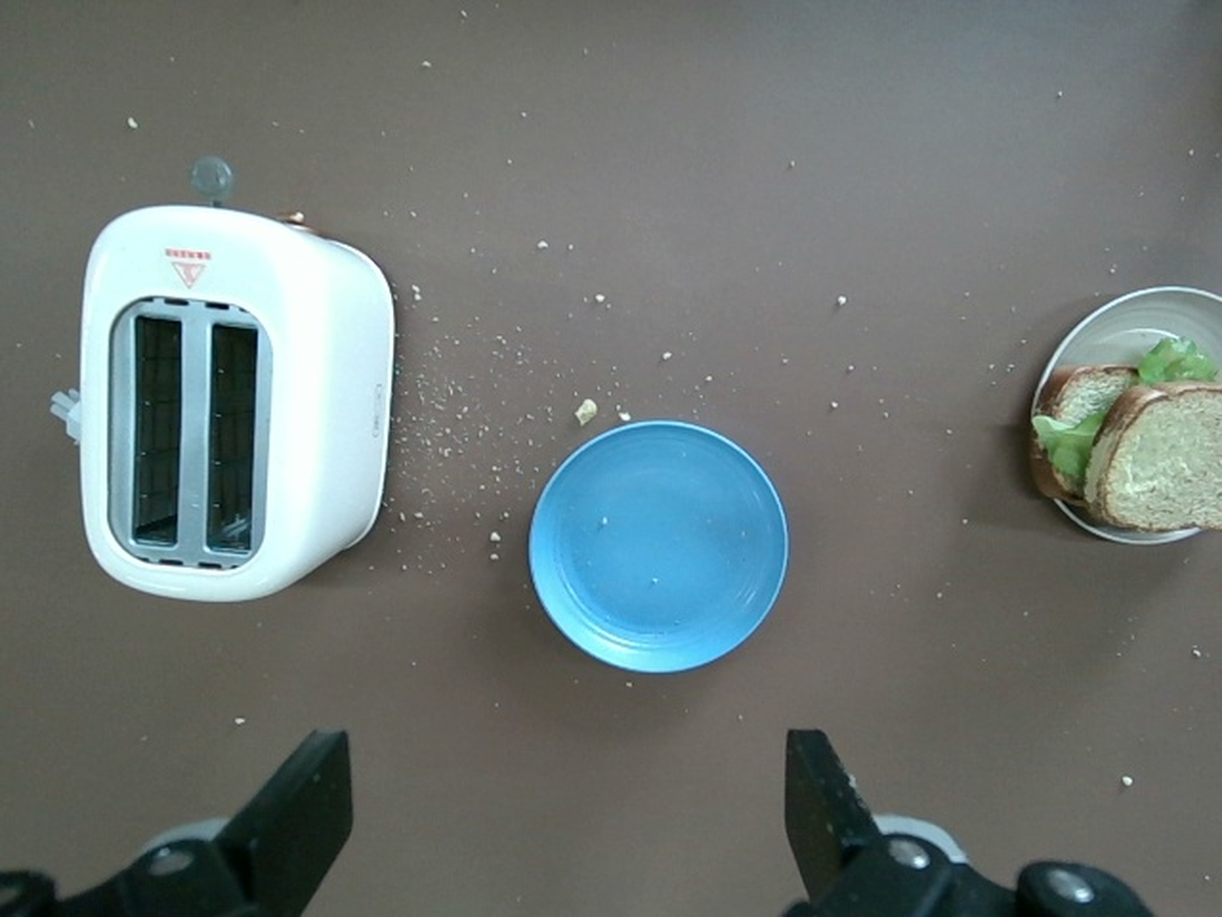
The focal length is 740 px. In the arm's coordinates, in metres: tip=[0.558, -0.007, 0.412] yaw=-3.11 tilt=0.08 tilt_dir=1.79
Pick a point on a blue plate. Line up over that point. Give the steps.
Blue plate: pixel (659, 535)
Where the gripper would land: (595, 459)
Offset right in the image: about 0.049 m
Offset up in the image: about -0.063 m
Image right, in the arm's axes = (cos(yaw), sin(yaw)) = (cos(-3.11), sin(-3.11)) = (-1.000, -0.032)
Image up, in the arm's axes = (-sin(yaw), cos(yaw)) = (0.032, -1.000)
Move = offset right * image right + offset up * image up = 0.049 * (-1.000, -0.032) + (-0.063) * (0.032, -1.000) = (-0.051, 0.061) m
Goal = tip + move = (0.558, -0.007) + (-0.051, 0.061) = (0.507, 0.054) m
Distance to move = sqrt((-0.051)^2 + 0.061^2) = 0.080 m
Lined up before moving (within 0.02 m)? 0.080 >= 0.02, so no
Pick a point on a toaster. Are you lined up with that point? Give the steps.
Toaster: pixel (226, 415)
Where the gripper would land: (595, 459)
Offset right in the image: about -0.207 m
Offset up in the image: about 0.051 m
Image right, in the arm's axes = (cos(yaw), sin(yaw)) = (cos(-3.11), sin(-3.11)) = (-1.000, -0.032)
Image up, in the arm's axes = (-sin(yaw), cos(yaw)) = (0.032, -1.000)
Move = offset right * image right + offset up * image up = -0.207 * (-1.000, -0.032) + 0.051 * (0.032, -1.000) = (0.209, -0.044) m
Goal = tip + move = (0.558, -0.007) + (0.209, -0.044) = (0.767, -0.051) m
Distance to move = sqrt(0.209^2 + (-0.044)^2) = 0.214 m
Lined up (within 0.02 m)? 0.214 >= 0.02, so no
